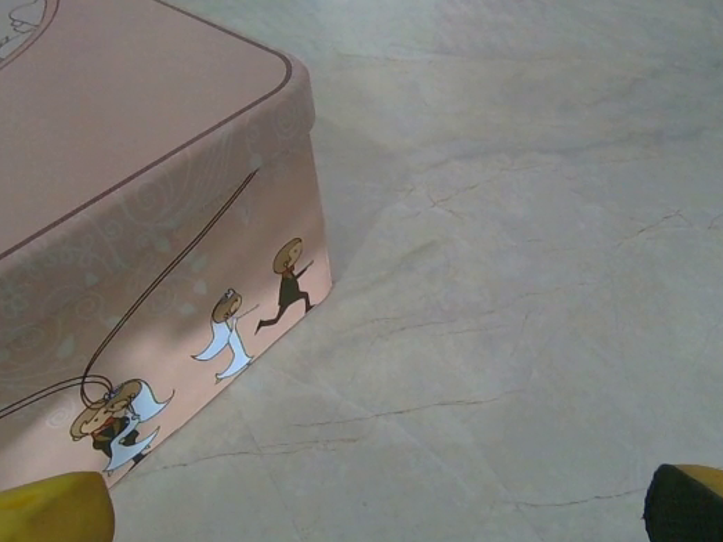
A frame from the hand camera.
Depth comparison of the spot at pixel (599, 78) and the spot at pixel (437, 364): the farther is the spot at pixel (599, 78).
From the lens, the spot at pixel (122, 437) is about 14.9 cm away.
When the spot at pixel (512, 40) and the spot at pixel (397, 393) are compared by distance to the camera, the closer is the spot at pixel (397, 393).
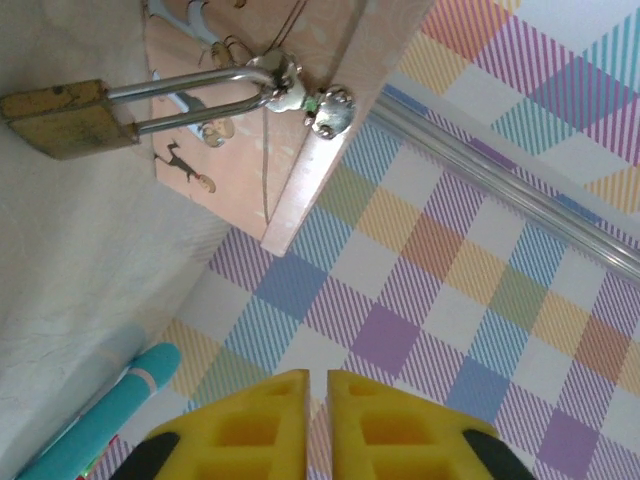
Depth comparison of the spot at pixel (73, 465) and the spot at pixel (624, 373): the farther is the spot at pixel (624, 373).
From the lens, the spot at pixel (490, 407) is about 63.6 cm away.
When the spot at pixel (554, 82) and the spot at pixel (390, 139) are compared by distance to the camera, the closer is the spot at pixel (554, 82).
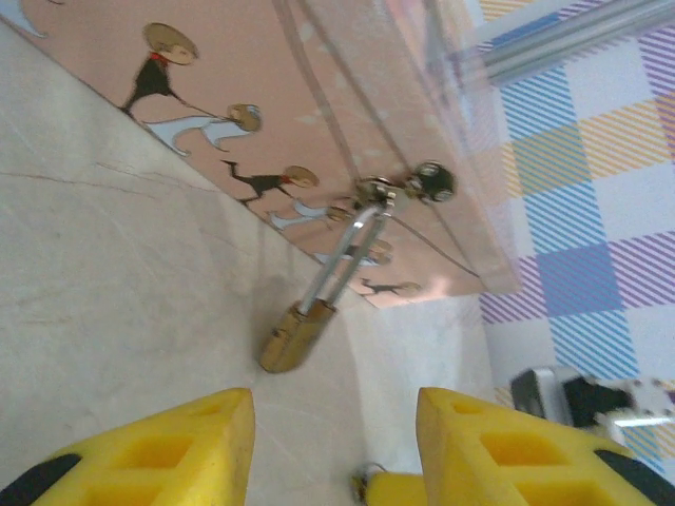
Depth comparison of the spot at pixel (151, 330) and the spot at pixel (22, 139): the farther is the spot at pixel (151, 330).
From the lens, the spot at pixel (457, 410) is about 7.8 cm away.
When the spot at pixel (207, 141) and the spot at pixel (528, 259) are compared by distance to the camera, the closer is the spot at pixel (207, 141).
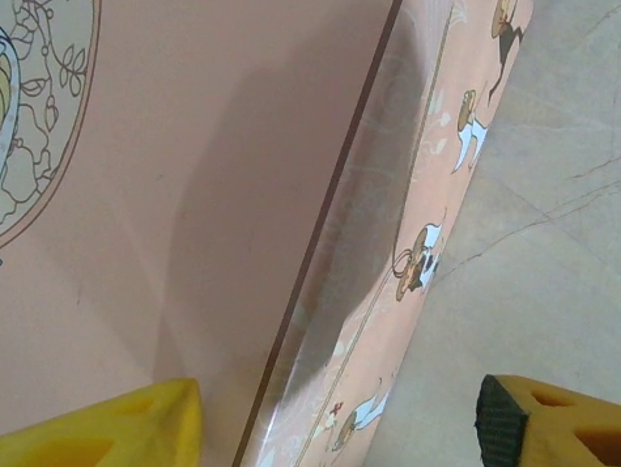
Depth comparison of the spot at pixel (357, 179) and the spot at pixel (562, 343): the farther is the spot at pixel (562, 343).
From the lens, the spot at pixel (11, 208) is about 12.7 cm away.
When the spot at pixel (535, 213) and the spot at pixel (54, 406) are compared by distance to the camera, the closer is the spot at pixel (54, 406).
